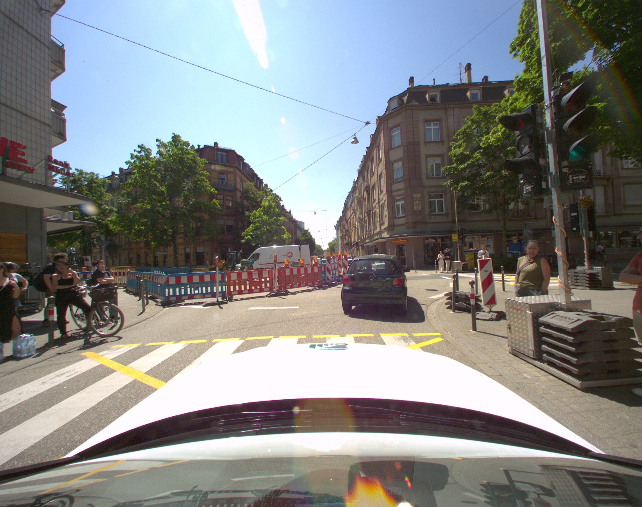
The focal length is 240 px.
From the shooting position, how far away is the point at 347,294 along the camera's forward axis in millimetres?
5774

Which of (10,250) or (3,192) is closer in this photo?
(3,192)

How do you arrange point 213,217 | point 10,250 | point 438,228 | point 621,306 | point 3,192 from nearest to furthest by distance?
point 621,306 → point 3,192 → point 10,250 → point 438,228 → point 213,217

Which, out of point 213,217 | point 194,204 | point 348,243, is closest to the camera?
point 194,204

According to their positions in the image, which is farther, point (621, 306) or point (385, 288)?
point (385, 288)

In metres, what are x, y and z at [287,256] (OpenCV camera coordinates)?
(-3.31, 0.34, 20.95)

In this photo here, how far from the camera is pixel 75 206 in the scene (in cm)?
845

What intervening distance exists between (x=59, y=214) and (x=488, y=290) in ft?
50.3

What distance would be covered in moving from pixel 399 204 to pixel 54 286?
934 inches

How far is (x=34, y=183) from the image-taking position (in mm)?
6455

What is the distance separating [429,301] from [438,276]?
26.3 ft

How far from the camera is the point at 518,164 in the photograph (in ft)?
10.3

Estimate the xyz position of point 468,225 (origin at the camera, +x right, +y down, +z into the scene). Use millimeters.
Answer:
(13700, -2527, 22974)

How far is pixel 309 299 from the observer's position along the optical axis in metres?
8.05

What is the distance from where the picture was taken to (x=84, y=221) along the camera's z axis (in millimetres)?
12341

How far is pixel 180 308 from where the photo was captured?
8085 mm

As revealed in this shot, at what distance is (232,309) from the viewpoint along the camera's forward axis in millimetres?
7217

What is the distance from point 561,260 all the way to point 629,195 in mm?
14847

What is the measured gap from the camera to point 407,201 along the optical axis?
2322cm

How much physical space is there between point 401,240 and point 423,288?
14.2 meters

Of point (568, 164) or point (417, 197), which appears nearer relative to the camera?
point (568, 164)

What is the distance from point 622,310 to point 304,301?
6.61m

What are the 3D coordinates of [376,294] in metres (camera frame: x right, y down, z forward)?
(1.20, 1.00, 5.68)
